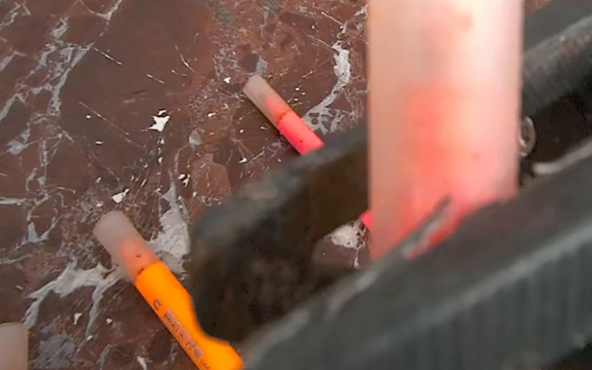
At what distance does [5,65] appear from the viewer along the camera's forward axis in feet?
1.187

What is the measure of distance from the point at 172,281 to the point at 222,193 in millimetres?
59

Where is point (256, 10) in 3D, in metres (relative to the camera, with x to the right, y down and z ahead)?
(-0.029, -0.128, 0.416)

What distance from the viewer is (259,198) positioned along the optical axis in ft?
0.234

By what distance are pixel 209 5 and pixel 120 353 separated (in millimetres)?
231

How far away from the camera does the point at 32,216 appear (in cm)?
32.0

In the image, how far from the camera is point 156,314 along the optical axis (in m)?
0.299

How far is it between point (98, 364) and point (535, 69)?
264 mm

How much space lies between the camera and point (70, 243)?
0.316 meters

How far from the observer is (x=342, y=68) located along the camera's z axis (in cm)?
39.9

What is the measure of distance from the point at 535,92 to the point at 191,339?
0.240 m

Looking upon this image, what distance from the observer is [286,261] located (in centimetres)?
7.4

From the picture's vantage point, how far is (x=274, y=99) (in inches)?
14.20

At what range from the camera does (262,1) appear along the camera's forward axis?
0.421m

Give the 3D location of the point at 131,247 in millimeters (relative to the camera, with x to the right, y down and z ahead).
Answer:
(-77, 26, 305)

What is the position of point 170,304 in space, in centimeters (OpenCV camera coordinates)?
(-5.6, 5.1, 29.3)
